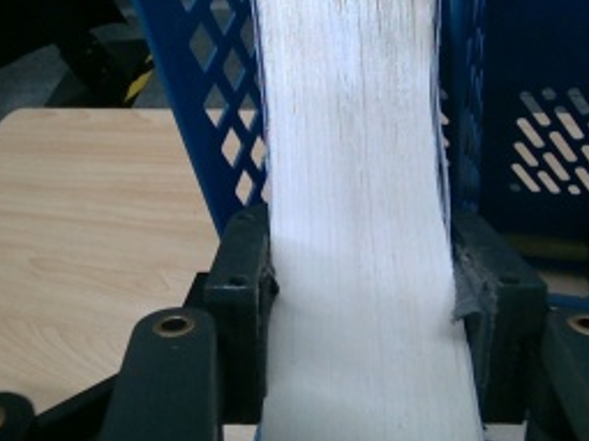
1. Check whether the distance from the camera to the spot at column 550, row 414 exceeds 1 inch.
yes
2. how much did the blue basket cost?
Can't tell the basket's price from the photo.
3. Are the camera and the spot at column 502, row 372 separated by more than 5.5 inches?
no
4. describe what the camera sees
Dark gripper jaws are holding a thick stack of white pages, with a blue plastic basket with cut-out holes behind it and a light wood-look tabletop to the left.
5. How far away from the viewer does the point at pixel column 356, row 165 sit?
around 3.8 inches
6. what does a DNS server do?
It translates domain names into IP addresses so computers can find each other on a network.
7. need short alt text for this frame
Robot gripper clamping a thick block of pages in front of a blue plastic basket.
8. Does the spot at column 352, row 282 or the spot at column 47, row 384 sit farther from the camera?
the spot at column 47, row 384
